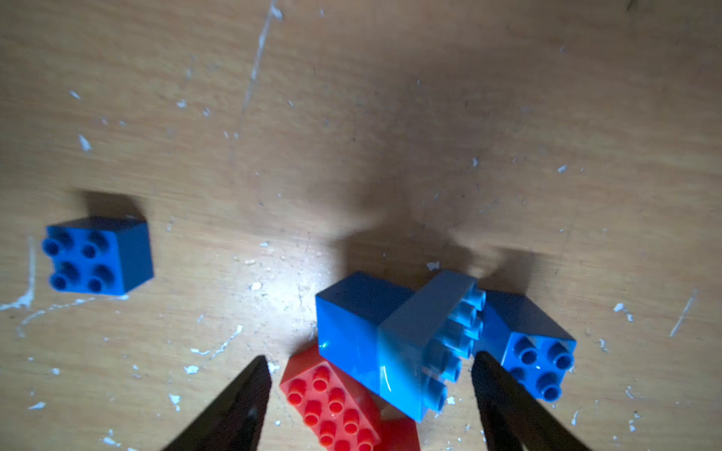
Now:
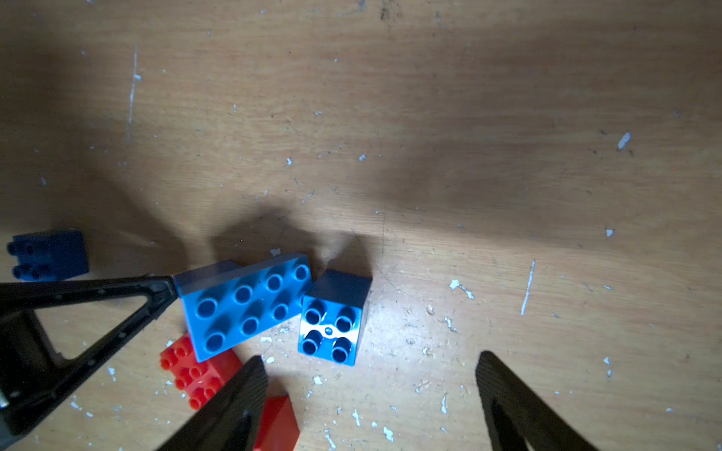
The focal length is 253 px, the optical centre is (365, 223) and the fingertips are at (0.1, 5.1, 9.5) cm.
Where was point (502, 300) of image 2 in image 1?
[657, 323]
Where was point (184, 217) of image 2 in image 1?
[317, 215]
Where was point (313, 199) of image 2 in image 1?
[493, 210]
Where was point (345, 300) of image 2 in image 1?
[557, 334]
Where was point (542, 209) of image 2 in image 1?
[718, 240]
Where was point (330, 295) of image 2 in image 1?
[543, 329]
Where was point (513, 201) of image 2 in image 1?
[697, 231]
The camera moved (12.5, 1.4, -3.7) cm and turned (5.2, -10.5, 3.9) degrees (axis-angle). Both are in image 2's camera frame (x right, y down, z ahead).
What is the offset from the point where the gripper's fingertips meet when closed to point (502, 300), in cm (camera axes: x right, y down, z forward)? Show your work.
In image 1: (657, 323)
Lens distortion: small
With the camera's turn undone = (657, 323) rotated by (-5.2, 10.5, -3.9) degrees = (827, 357)
Parallax in x = 827 − 502 = 325 px
Pixels from centre = 827 − 365 = 462 px
Depth = (focal length × move right − pixels from centre × move ahead) / parallax = (253 × 12.5 − 462 × (-3.7)) / 325 = (3162.5 − (-1709.4)) / 325 = 4871.9 / 325 = 15.0 cm
Right of the camera ≈ 8.1 cm
Down from the camera ≈ 4.2 cm
From the fingertips = (right, down, depth) − fingertips = (8.1, 4.2, 15.0) − (0.1, 5.1, 9.5) = (8.0, -0.9, 5.5) cm
Would closing now pinch that exact spot? no
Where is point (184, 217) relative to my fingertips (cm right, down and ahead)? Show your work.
In image 1: (317, 215)
Lens distortion: small
With the camera's turn undone = (317, 215) rotated by (-5.2, 10.5, -3.9) degrees = (364, 240)
Parallax in x = 364 − 184 = 180 px
Pixels from centre = 364 − 365 = -1 px
Depth = (focal length × move right − pixels from centre × move ahead) / parallax = (253 × 12.5 − (-1) × (-3.7)) / 180 = (3162.5 − 3.7) / 180 = 3158.8 / 180 = 17.5 cm
Right of the camera = (x − centre x) × depth / focal length = (184 − 365) × 17.5 / 253 = -12.5 cm
Down from the camera = (y − centre y) × depth / focal length = (217 − 223) × 17.5 / 253 = -0.4 cm
From the fingertips = (right, down, depth) − fingertips = (-12.5, -0.4, 17.5) − (0.1, 5.1, 9.5) = (-12.6, -5.5, 8.0) cm
Would closing now pinch that exact spot? no
